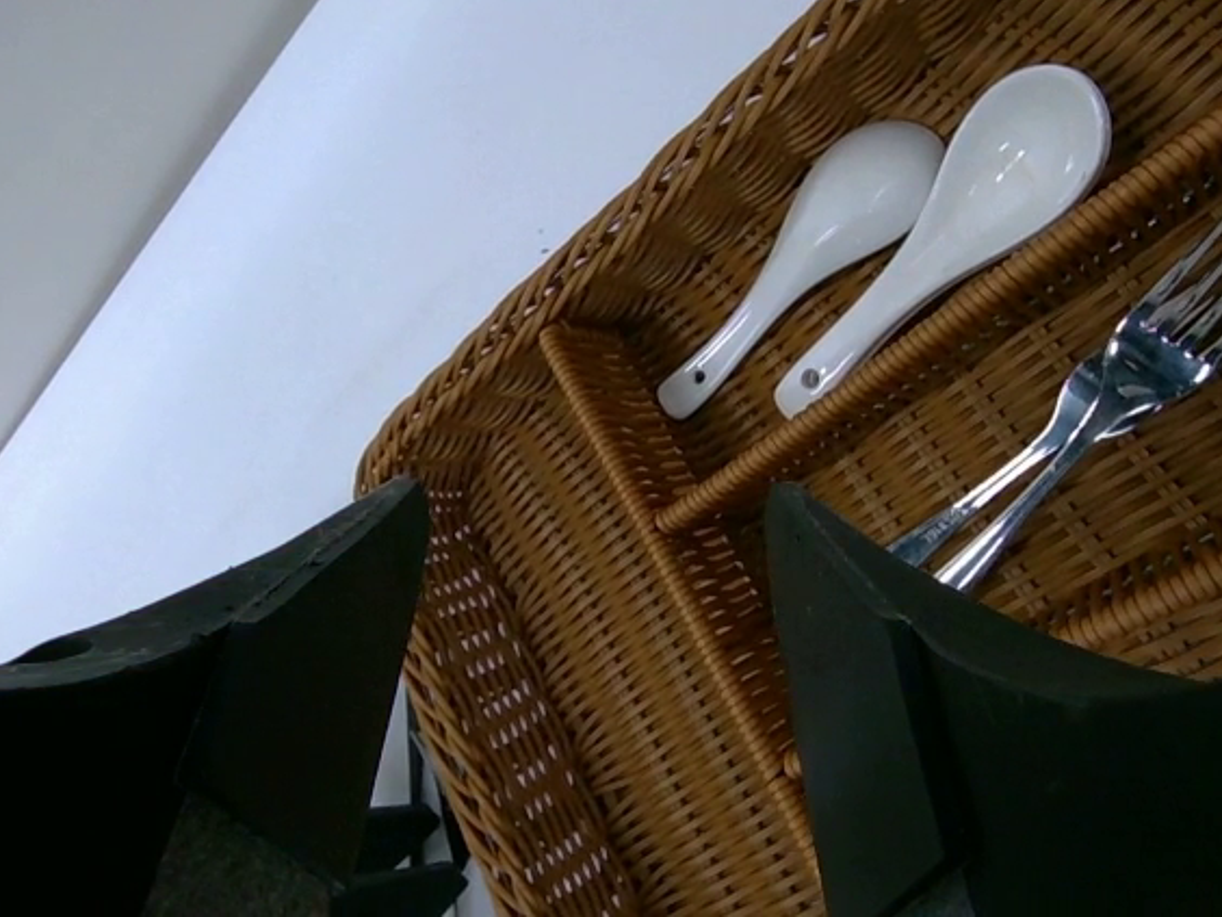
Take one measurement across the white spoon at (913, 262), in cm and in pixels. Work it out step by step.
Real span ~ 13.5 cm
Opposite edges: (776, 400), (1093, 82)
Apparent span = sqrt((1093 - 776)**2 + (400 - 82)**2) = 449 px
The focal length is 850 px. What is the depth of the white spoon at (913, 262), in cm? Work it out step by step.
Depth = focal length * real span / apparent span = 850 * 13.5 / 449 = 25.6 cm
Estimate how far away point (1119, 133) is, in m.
0.257
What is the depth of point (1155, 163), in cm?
20.5
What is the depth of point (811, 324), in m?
0.312
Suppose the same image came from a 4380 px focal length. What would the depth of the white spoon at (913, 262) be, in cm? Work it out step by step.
Depth = focal length * real span / apparent span = 4380 * 13.5 / 449 = 131.7 cm
